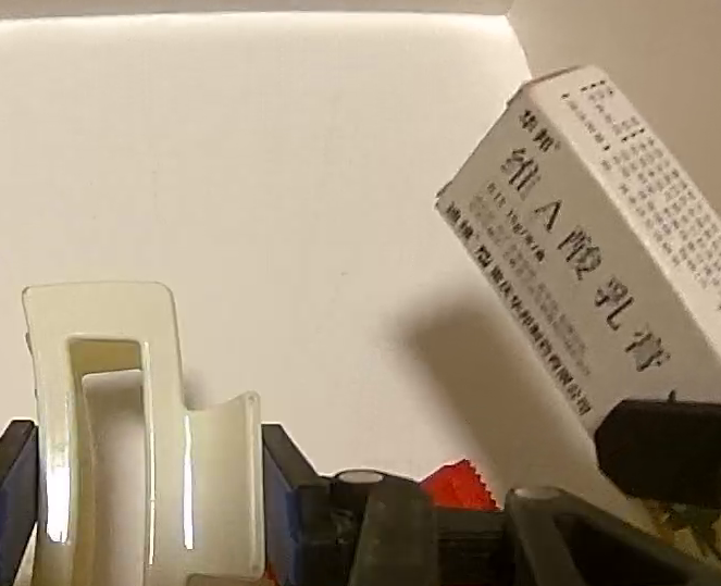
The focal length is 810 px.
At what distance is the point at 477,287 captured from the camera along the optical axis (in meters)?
0.258

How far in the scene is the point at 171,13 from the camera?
0.907ft

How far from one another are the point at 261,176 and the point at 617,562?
191mm

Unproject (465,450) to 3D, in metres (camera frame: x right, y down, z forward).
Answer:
(0.032, 0.045, 0.232)

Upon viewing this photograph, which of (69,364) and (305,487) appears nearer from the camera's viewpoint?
(305,487)

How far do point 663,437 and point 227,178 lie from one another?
0.542 feet

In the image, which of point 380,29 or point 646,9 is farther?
point 380,29

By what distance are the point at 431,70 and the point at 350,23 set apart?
0.035m

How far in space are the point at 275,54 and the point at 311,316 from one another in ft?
0.332

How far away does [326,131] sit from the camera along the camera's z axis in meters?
0.270

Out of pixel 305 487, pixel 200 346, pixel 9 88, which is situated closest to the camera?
pixel 305 487

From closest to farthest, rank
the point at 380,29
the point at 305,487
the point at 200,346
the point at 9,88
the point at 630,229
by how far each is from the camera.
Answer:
the point at 305,487
the point at 630,229
the point at 200,346
the point at 9,88
the point at 380,29

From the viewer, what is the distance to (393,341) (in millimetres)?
242

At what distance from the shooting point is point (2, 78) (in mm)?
249

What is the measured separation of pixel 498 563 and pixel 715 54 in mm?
167

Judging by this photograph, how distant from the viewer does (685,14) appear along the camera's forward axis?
21.4cm

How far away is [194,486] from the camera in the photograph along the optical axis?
13.8 cm

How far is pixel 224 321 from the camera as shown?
0.232 metres

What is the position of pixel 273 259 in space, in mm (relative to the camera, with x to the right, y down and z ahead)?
(-26, -10, 245)

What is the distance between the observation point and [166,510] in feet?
0.442

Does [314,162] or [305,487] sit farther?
[314,162]

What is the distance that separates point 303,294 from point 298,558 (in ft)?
0.473

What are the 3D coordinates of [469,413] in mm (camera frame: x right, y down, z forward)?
(33, 35, 238)
